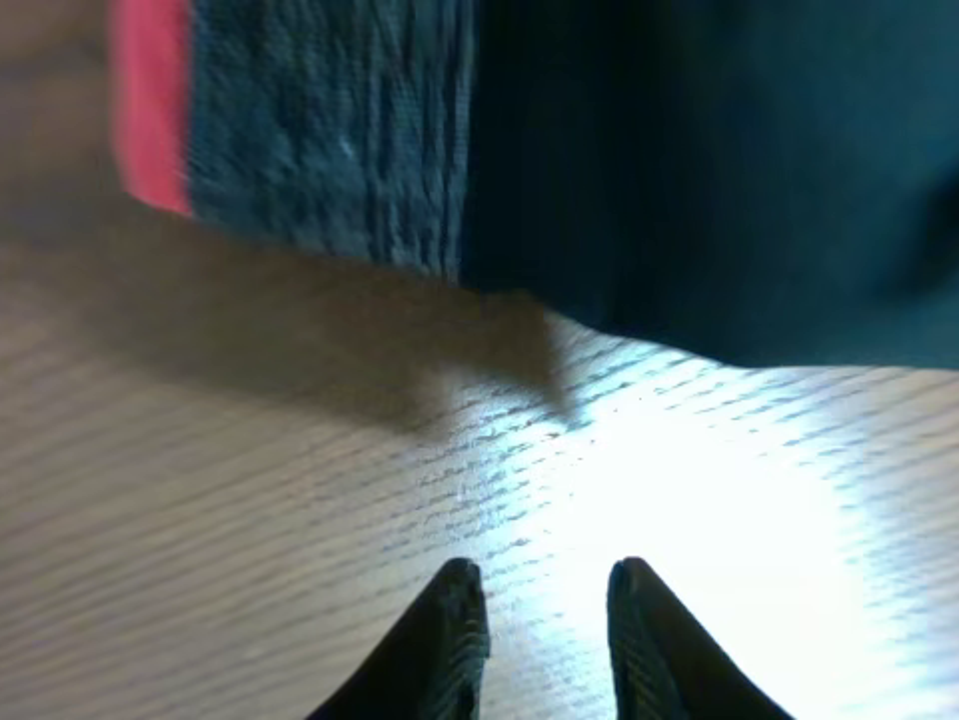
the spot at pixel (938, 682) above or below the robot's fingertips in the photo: below
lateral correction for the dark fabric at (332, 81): left
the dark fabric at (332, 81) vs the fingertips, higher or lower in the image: higher
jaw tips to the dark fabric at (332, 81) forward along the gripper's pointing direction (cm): 2.3
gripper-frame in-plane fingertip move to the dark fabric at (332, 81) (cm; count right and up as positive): -2.8, 6.8
